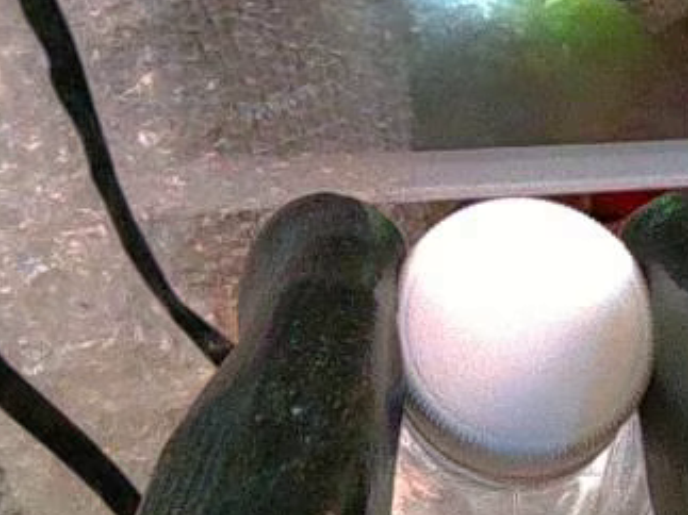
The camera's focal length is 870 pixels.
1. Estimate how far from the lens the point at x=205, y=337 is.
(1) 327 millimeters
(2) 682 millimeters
(1) 327 millimeters
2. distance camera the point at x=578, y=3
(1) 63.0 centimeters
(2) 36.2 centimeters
(1) 63.0 centimeters
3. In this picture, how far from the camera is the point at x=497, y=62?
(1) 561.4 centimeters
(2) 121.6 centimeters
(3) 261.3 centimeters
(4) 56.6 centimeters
(4) 56.6 centimeters
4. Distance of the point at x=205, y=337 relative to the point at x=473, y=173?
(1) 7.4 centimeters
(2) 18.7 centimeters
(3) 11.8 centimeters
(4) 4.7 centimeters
(2) 18.7 centimeters
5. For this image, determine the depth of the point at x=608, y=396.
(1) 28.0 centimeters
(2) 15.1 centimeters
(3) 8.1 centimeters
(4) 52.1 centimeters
(3) 8.1 centimeters
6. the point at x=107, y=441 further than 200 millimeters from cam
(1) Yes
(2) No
(1) Yes
